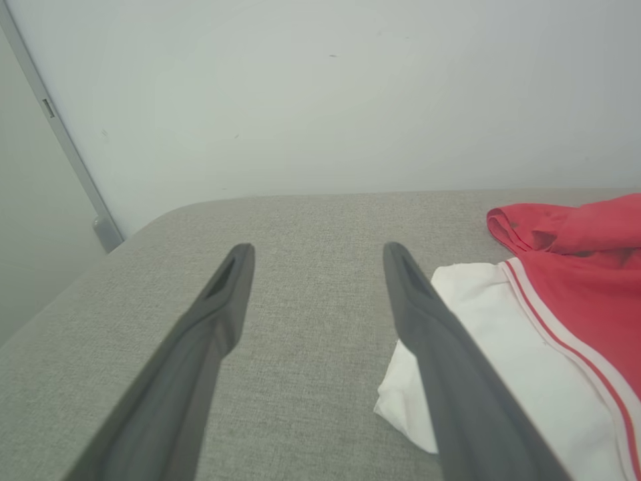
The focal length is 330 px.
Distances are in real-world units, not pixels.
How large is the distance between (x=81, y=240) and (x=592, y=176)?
1.074m

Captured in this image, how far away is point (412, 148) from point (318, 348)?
1.496ft

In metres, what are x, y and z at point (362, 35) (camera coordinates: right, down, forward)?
(0.066, -0.324, 0.498)

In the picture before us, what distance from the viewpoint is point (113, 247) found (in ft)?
2.817

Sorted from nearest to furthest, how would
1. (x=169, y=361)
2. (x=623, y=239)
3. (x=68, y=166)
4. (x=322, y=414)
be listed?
(x=169, y=361) < (x=322, y=414) < (x=623, y=239) < (x=68, y=166)

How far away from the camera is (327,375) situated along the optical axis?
0.697ft

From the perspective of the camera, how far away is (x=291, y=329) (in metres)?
0.249

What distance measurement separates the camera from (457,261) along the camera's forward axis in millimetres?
282

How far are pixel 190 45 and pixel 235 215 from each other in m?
0.350

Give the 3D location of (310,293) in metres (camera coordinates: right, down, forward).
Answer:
(-0.009, 0.045, 0.278)

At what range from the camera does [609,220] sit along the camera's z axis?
0.235m

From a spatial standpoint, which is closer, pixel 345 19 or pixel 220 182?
pixel 345 19

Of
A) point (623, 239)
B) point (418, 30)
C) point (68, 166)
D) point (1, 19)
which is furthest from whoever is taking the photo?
point (68, 166)

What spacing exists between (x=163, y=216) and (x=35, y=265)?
406 mm

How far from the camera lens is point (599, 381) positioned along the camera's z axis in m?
0.168

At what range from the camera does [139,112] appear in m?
0.660

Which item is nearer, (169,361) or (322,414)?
(169,361)

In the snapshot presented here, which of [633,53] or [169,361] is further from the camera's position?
[633,53]

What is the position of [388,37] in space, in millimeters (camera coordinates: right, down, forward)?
(107, -317, 492)

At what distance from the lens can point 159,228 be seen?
0.458 meters

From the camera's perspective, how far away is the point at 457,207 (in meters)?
0.373

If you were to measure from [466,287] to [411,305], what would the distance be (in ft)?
0.592

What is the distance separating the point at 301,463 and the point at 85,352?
0.683ft
